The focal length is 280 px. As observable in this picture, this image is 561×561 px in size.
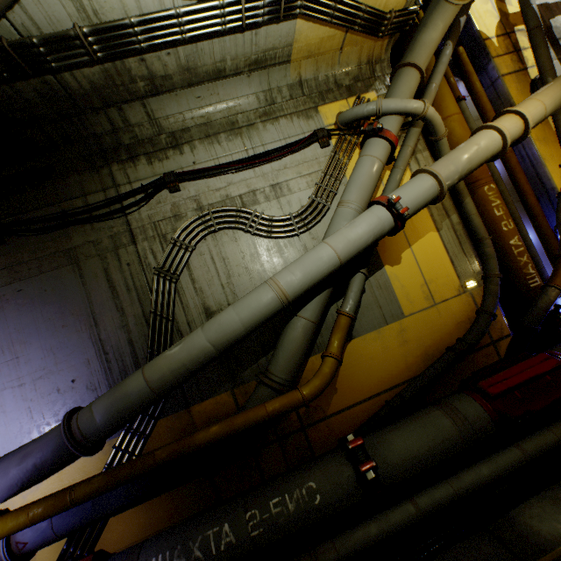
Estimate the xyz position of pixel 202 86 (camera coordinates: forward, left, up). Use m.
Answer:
(5.04, 1.39, 3.49)

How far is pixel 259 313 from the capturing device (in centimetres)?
377

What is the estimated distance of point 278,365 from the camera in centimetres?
419

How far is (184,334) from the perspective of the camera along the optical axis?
4793 mm

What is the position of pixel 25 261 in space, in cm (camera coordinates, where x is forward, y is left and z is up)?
(470, 427, 32)

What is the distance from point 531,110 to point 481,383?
4.54 metres

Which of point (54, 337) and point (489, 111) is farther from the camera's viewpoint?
point (489, 111)

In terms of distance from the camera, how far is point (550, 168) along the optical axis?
19.7 feet

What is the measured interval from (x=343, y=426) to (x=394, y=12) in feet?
23.9

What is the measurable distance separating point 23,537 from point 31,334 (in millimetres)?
2699

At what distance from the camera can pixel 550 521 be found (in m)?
2.81

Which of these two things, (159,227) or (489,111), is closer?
(159,227)

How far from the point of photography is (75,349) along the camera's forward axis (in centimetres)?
459

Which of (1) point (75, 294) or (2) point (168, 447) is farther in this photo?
(1) point (75, 294)

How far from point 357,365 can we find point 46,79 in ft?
21.4

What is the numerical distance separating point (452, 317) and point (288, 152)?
4437 millimetres

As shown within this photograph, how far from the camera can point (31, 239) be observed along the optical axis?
187 inches

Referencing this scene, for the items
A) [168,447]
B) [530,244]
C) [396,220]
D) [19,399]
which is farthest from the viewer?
[530,244]

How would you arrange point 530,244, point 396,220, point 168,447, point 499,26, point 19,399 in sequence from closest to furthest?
1. point 168,447
2. point 396,220
3. point 19,399
4. point 530,244
5. point 499,26

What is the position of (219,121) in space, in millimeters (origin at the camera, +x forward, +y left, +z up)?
(5398, 1172, 3062)

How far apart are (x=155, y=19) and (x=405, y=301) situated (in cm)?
574

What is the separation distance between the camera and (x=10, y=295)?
460cm

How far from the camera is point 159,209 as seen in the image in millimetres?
5047
